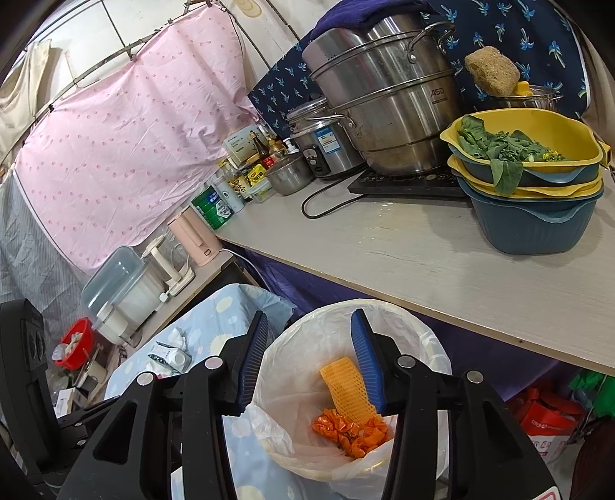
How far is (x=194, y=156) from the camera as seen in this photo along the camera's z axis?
1019 millimetres

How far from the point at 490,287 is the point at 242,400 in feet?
0.909

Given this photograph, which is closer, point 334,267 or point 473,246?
point 473,246

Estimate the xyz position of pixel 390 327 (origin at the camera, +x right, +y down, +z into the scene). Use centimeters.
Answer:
(11.7, 9.8, 31.8)

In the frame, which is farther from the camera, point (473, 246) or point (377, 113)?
point (377, 113)

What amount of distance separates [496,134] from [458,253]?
20.6 centimetres

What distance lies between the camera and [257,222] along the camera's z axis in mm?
808

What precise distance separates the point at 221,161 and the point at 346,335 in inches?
44.49

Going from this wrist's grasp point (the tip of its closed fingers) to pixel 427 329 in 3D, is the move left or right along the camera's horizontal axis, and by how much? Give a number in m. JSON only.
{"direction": "right", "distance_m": 0.132}

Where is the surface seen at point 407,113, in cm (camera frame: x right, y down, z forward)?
(16.2, -23.9, 31.5)

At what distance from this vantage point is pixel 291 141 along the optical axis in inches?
42.66

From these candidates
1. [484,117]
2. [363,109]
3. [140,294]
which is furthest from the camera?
[140,294]

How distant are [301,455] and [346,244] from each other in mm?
348

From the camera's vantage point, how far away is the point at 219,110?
1.007m

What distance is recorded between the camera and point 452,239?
0.305 metres

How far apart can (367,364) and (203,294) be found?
0.862 m

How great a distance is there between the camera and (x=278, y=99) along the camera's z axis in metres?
0.963

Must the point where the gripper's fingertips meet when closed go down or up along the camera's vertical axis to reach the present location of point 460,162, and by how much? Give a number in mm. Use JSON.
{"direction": "up", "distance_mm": 154}

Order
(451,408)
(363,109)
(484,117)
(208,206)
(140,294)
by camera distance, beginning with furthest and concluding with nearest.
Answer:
(208,206) → (140,294) → (363,109) → (484,117) → (451,408)

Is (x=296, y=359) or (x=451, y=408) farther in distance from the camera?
(x=296, y=359)

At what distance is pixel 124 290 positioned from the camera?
734 mm

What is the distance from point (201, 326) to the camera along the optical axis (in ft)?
1.702

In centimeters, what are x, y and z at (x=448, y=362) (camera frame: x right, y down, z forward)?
(14.4, 10.6, 19.9)

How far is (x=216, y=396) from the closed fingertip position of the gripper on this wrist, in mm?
72

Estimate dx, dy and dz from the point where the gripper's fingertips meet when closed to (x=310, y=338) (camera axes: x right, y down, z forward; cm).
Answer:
(0.2, 9.1, 23.9)

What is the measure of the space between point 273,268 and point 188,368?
1.779ft

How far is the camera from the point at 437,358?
20.4 cm
